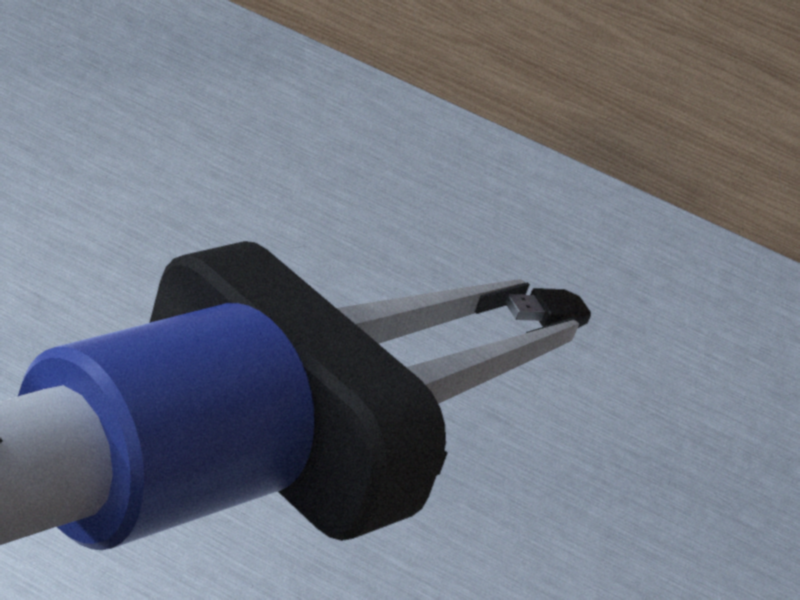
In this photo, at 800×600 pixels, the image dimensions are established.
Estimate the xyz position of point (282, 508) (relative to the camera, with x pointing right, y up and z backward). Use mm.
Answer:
(-59, -105, -1014)

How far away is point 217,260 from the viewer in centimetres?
71.0

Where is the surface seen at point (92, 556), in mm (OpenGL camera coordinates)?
(-153, -128, -1000)

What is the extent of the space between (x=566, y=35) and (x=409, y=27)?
0.500 ft

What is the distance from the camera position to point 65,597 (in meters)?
0.989

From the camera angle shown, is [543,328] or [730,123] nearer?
[543,328]

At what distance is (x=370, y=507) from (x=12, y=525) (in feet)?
0.404

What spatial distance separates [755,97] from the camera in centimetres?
191.2

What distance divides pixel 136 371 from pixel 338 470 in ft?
0.269

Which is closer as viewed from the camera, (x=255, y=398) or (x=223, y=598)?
(x=255, y=398)

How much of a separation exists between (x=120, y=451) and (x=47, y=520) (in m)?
0.031

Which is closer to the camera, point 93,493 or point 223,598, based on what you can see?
point 93,493

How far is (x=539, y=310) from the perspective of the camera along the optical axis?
2.612 feet

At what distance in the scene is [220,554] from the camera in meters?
1.001

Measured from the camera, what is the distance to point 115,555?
39.39 inches

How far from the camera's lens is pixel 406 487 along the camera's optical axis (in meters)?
0.676

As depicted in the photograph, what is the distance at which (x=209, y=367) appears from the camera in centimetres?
64.8
